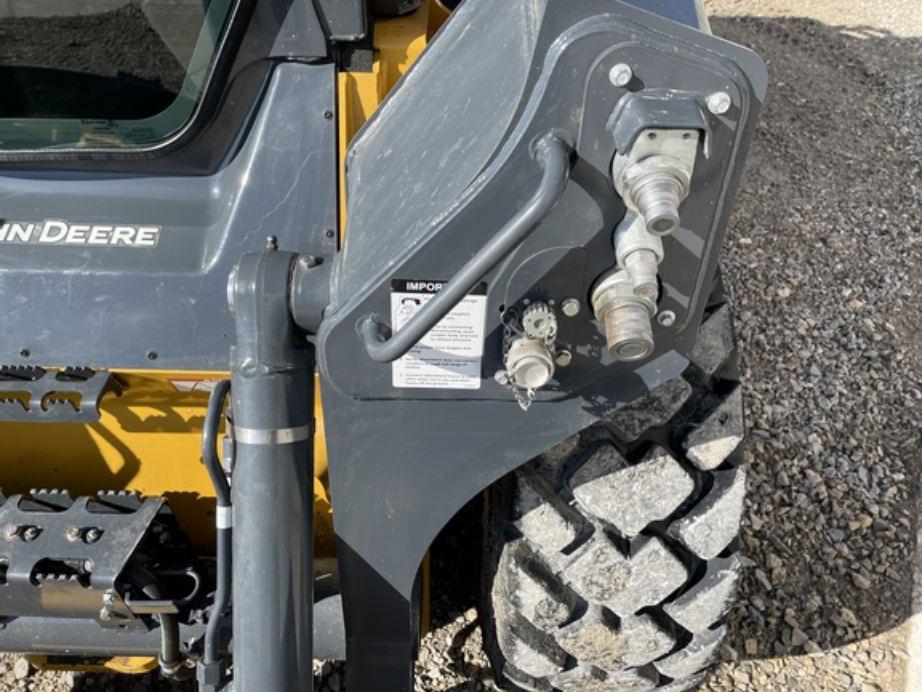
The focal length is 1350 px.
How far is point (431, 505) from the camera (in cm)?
151.0
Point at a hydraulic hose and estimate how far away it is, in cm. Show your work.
Position in the image: (221, 521)
Endpoints: (218, 383), (218, 665)
Apparent size = 665 - 383 = 282 px
Actual size: about 31.1 cm
Depth = focal length * actual size / apparent size = 1350 * 31.1 / 282 = 148.9 cm
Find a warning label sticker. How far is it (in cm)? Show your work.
Position in the image: (444, 338)
Endpoints: (424, 281), (453, 388)
Apparent size = sqrt((453 - 424)^2 + (388 - 281)^2) = 111 px
Actual size: about 11.2 cm
Depth = focal length * actual size / apparent size = 1350 * 11.2 / 111 = 136.2 cm
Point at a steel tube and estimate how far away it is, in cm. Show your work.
Position in the image: (479, 261)
Endpoints: (378, 361), (569, 146)
Apparent size = sqrt((569 - 378)^2 + (361 - 146)^2) = 288 px
Actual size: about 26.0 cm
Depth = focal length * actual size / apparent size = 1350 * 26.0 / 288 = 121.9 cm
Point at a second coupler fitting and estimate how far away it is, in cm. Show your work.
Position in the image: (657, 177)
Endpoints: (647, 231), (668, 130)
Apparent size = sqrt((668 - 647)^2 + (231 - 130)^2) = 103 px
Actual size: about 9.2 cm
Depth = focal length * actual size / apparent size = 1350 * 9.2 / 103 = 120.6 cm
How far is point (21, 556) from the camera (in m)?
1.604
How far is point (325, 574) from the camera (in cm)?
175.6
